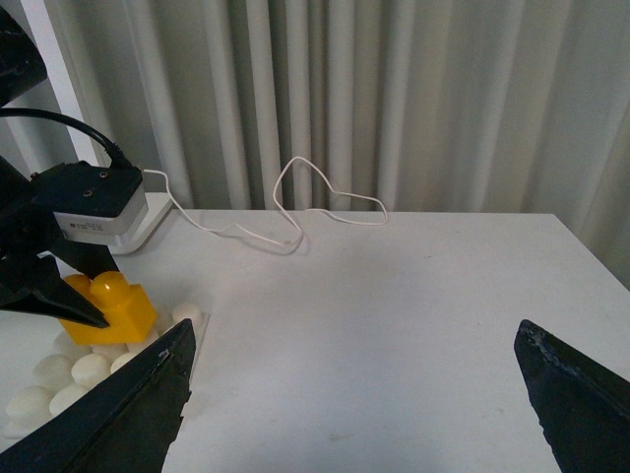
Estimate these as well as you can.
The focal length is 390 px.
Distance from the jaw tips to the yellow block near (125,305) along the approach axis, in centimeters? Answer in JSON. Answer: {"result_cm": 14.5}
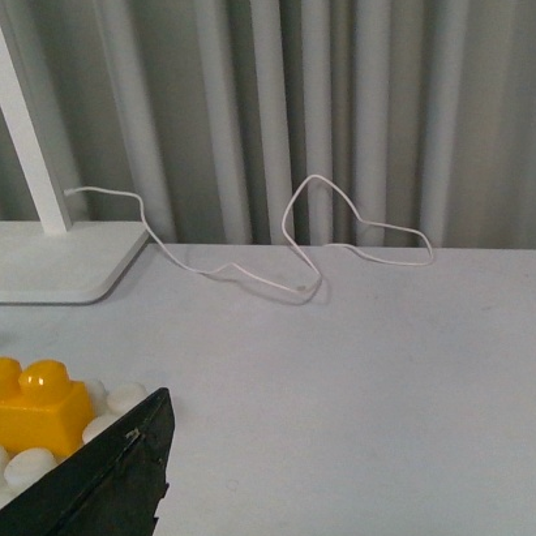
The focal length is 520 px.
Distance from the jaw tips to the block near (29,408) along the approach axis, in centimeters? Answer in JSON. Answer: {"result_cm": 14.7}
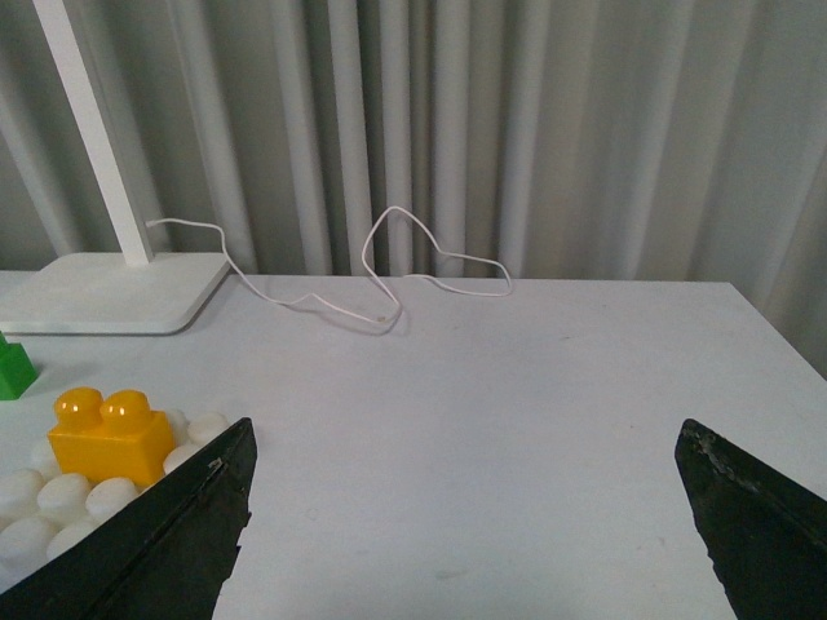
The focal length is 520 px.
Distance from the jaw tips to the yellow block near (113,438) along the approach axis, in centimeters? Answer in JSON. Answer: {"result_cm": 14.7}
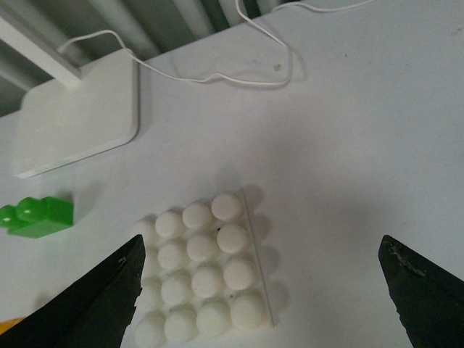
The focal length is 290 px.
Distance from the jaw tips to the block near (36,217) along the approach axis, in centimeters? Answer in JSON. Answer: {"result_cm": 17.9}
